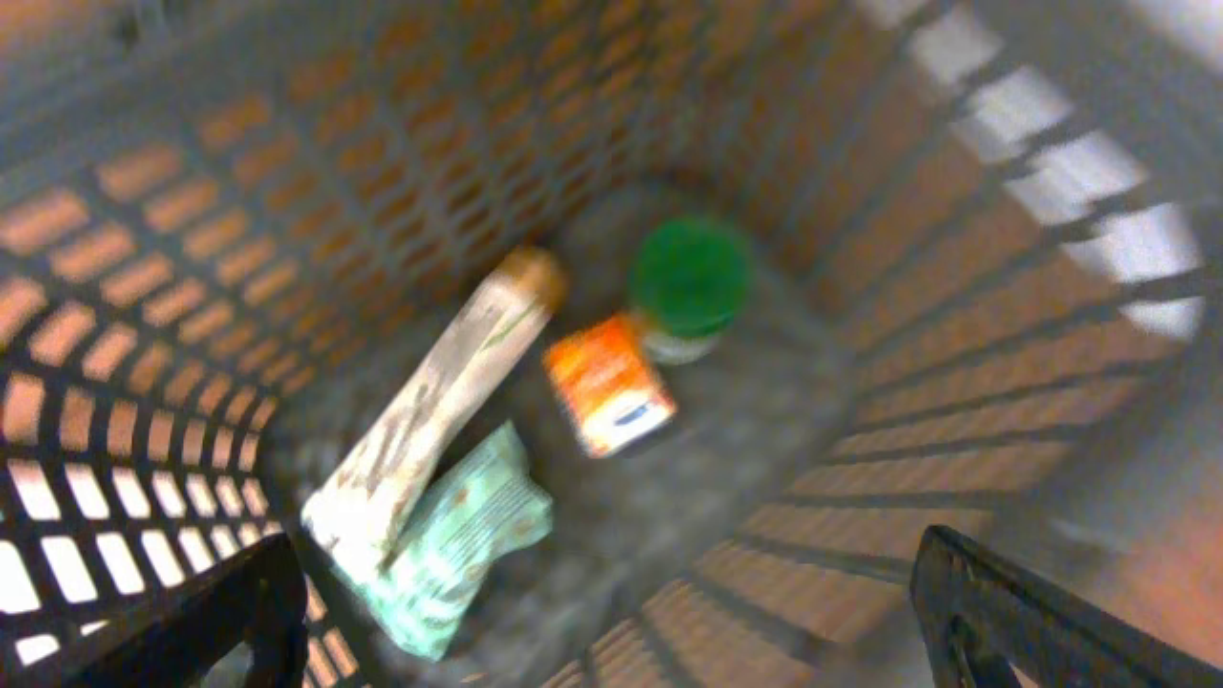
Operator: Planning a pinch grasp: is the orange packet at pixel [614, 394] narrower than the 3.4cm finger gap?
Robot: No
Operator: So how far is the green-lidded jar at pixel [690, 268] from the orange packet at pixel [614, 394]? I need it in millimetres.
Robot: 89mm
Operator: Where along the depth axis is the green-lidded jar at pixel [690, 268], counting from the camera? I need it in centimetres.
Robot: 35.2cm
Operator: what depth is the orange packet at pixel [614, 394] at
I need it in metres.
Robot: 0.378m
